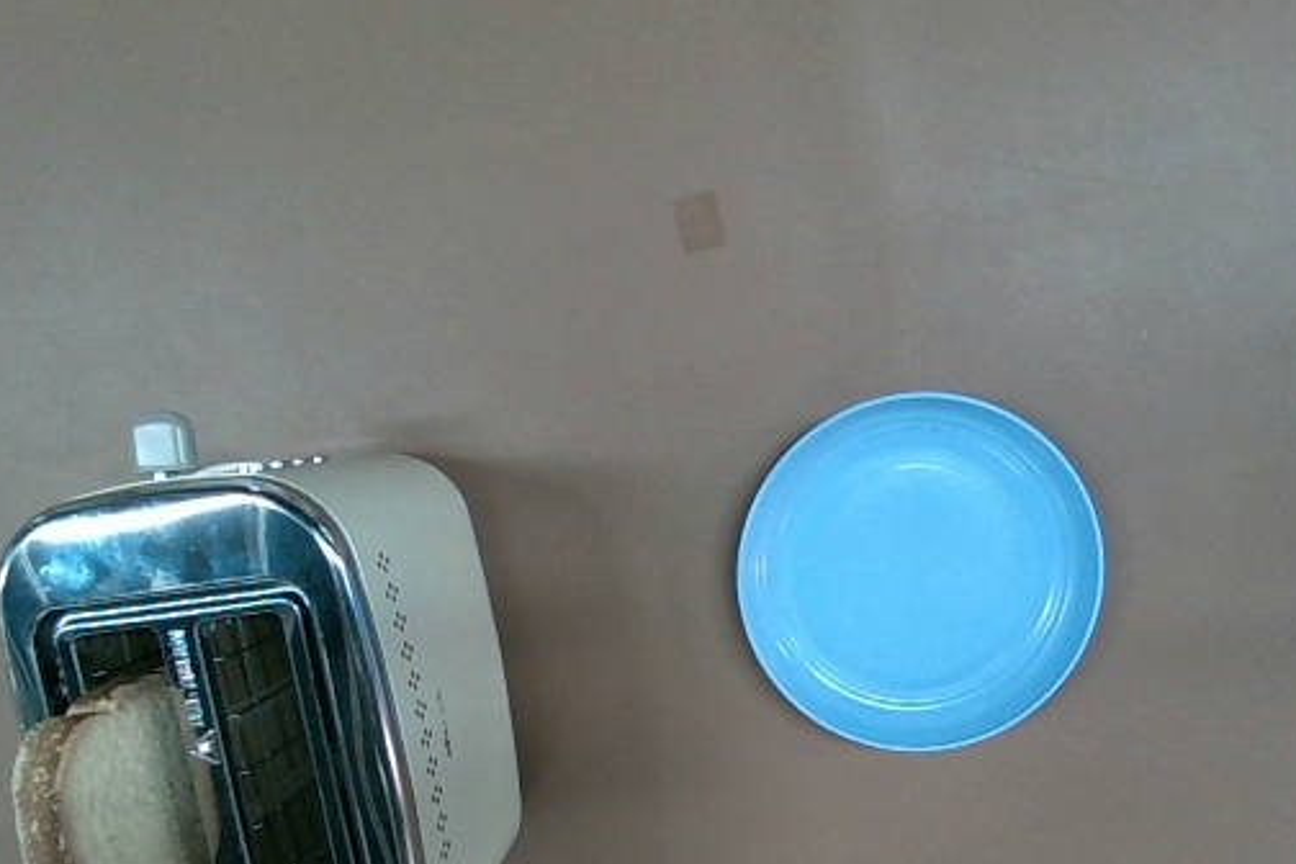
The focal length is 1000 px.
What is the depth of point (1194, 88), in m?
0.52
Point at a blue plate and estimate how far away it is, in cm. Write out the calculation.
Position in the image: (924, 572)
Edges: (736, 572), (1104, 572)
Apparent size = 1104 − 736 = 368 px
Physical size ≈ 20.2 cm
Distance from the camera = focal length × physical size ÷ apparent size = 1000 × 20.2 ÷ 368 = 54.9 cm
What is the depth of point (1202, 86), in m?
0.52
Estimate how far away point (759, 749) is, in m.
0.59
